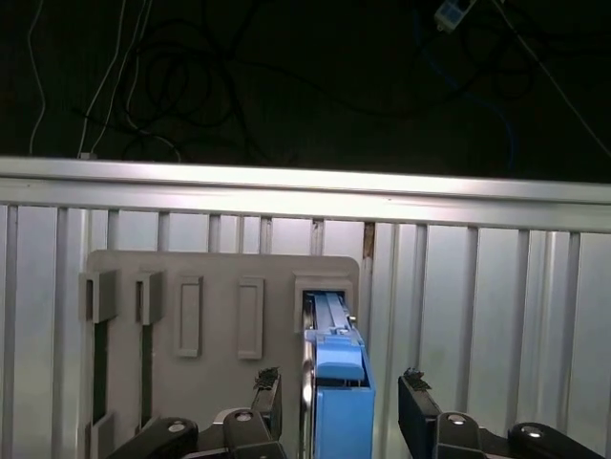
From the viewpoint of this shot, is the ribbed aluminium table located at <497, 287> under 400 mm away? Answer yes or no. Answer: yes
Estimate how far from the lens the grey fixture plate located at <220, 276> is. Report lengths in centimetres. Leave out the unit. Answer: 28.2
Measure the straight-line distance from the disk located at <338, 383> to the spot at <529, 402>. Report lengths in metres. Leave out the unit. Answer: 0.238
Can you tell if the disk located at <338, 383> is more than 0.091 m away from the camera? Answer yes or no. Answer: yes
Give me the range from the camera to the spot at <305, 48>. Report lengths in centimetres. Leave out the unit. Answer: 109.4
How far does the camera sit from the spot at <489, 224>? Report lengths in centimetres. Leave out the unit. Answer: 28.9
